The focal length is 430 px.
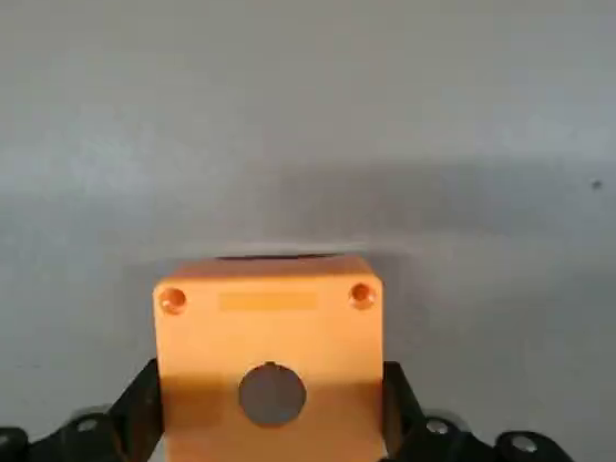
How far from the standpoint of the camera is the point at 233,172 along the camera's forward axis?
0.179 meters

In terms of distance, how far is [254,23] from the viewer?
6.80 inches

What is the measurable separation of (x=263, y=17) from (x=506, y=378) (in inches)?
7.26

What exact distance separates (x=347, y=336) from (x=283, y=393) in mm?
28

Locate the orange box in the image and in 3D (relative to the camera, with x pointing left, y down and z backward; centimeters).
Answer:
(271, 339), at (1.1, 3.3, -13.1)

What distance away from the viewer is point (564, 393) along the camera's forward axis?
0.189 m

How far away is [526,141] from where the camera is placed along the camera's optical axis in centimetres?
17.7

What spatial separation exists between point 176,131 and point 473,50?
0.125 metres

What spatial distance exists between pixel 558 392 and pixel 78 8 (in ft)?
0.855

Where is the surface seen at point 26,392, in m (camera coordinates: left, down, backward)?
(0.128, 0.073, -0.190)

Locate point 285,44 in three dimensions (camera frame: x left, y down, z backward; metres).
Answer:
(0.009, -0.075, -0.174)

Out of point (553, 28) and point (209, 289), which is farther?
point (553, 28)

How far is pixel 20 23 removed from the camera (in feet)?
0.568

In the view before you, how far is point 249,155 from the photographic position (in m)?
0.178

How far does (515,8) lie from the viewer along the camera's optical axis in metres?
0.172

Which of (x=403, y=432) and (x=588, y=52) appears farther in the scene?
(x=588, y=52)

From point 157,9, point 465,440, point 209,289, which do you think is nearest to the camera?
point 465,440

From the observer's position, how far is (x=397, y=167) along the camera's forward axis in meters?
0.179
